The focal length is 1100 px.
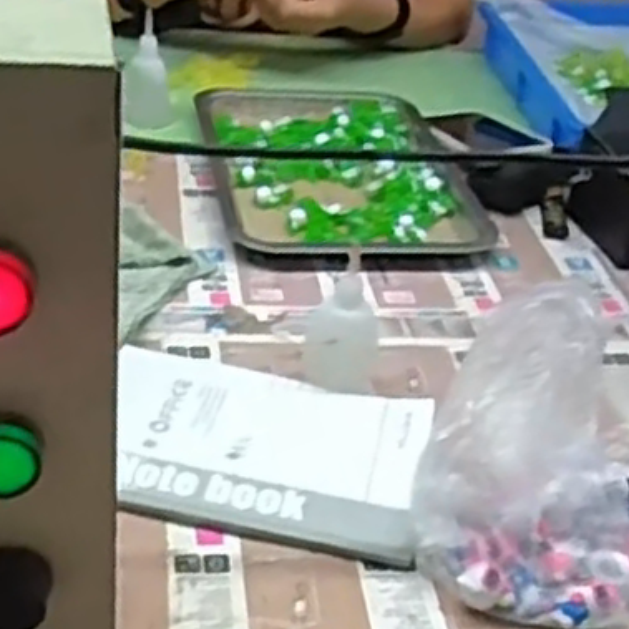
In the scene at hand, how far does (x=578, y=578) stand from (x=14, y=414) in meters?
0.300

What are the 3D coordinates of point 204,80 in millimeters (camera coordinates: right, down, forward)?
(-103, -220, 1046)

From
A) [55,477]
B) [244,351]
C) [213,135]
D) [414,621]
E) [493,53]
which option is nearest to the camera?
[55,477]

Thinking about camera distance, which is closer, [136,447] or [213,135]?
[136,447]

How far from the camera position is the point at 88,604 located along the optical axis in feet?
1.401

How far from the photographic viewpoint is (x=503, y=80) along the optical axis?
43.57 inches

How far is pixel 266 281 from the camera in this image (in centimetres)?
78.1

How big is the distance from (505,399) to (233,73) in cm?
59.9

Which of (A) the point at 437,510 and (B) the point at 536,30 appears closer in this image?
(A) the point at 437,510

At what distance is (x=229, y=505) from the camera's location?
56.8 cm

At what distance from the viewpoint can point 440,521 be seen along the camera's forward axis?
0.546 m

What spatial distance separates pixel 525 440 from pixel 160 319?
0.875ft

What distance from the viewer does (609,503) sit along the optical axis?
568 millimetres

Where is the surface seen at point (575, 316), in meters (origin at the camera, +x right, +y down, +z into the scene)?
(0.134, 0.001, 0.572)

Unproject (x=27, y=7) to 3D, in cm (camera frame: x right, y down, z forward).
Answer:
(-9.2, -9.9, 35.7)

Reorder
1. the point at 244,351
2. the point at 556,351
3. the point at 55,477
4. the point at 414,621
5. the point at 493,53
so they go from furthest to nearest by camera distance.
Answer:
the point at 493,53
the point at 244,351
the point at 556,351
the point at 414,621
the point at 55,477

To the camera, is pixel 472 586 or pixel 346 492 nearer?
pixel 472 586

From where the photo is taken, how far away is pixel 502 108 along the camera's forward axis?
109.0cm

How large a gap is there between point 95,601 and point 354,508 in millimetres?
181

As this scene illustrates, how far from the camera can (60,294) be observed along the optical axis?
0.353 meters

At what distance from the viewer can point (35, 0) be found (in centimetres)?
36.2

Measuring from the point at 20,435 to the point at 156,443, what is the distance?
22.9 cm

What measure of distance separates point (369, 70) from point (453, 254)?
380 millimetres
